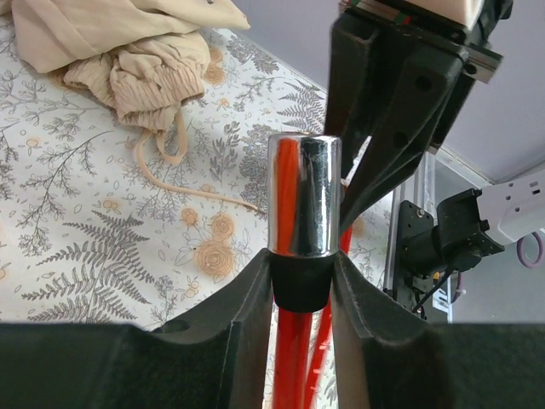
Nearer to camera: the spot at (352,31), or the spot at (253,216)? Return JSON. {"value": "spot at (352,31)"}
Length of the straight line joining the spot at (265,309) and the spot at (352,31)? Measure in cm. Return JSON. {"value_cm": 12.9}
Is the separation between the spot at (174,373) and the camera under 10 cm? Return JSON. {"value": true}
the spot at (139,133) further than 30 cm from cam
Return JSON. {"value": true}
More than 8.4 cm between the camera and the spot at (265,309)? Return JSON. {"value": true}
please estimate depth for the spot at (408,371)
Measure in cm. Return JSON. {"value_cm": 4.4}
I want to know how far the spot at (433,146) is from the camera. Measure in cm. Return JSON. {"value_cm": 23.2}
